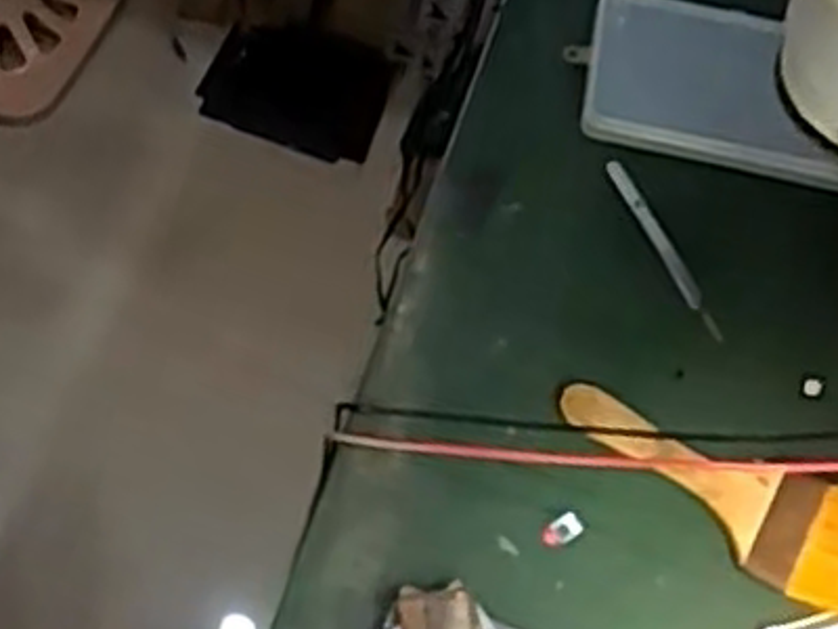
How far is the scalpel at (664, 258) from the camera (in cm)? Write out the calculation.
Endpoints: (609, 160), (721, 340)
True size ~ 12.0 cm
Size in the image = sqrt((721 - 609)**2 + (340 - 160)**2) = 212 px
Focal length ~ 1300 px
Depth = focal length * true size / size in the image = 1300 * 12.0 / 212 = 73.6 cm
